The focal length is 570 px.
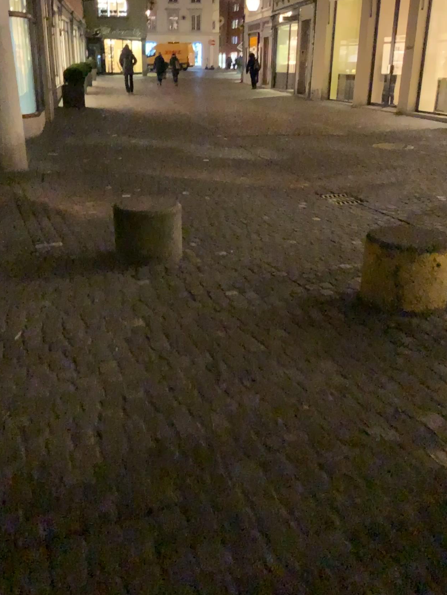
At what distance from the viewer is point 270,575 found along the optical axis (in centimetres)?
156

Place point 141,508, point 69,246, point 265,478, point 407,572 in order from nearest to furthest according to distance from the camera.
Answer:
point 407,572 → point 141,508 → point 265,478 → point 69,246

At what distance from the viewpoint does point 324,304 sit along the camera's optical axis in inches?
133

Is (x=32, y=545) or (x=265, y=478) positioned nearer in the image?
(x=32, y=545)

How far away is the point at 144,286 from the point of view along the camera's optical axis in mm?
3601

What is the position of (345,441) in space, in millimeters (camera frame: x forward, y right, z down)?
(2131, 451, 531)

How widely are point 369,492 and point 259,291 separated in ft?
6.02

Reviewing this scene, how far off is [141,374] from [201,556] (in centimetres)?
107

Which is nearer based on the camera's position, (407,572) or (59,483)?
(407,572)

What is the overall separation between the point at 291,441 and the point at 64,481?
0.81 m

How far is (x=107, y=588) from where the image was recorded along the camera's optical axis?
153 cm

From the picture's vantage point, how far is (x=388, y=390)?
249 cm

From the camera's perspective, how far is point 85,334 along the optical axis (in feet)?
9.73

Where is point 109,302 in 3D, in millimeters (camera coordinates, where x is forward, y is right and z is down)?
(3359, -670, 28)

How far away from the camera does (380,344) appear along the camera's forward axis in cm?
292

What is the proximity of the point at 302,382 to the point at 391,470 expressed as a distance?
0.63 metres

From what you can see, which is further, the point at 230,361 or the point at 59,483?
the point at 230,361

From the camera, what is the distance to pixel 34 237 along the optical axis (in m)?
4.59

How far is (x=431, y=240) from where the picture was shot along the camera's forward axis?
3.27 m

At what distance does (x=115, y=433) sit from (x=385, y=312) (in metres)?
1.80

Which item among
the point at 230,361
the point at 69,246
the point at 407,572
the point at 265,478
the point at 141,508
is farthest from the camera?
the point at 69,246

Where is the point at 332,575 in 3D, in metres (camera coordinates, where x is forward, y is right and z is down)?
(1.57, 0.29, 0.75)

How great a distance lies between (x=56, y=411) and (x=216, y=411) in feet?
2.12
